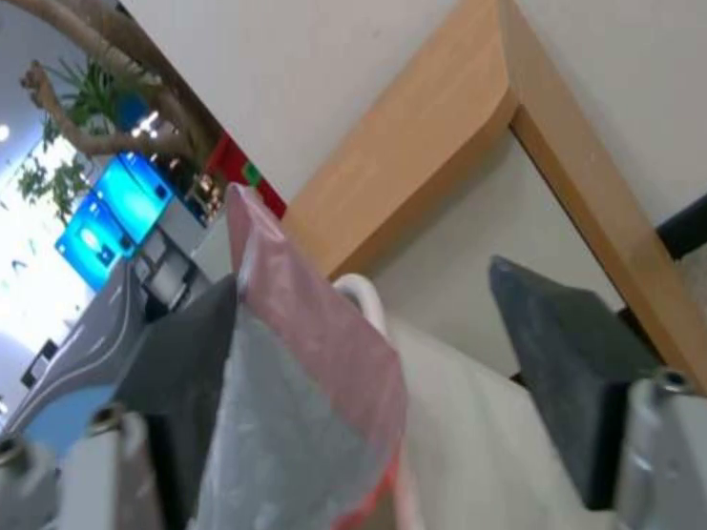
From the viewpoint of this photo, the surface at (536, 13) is 610 millimetres away.
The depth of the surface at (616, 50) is 618 millimetres.
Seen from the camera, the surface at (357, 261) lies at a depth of 386 millimetres.
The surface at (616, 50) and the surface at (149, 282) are 5743 millimetres apart.
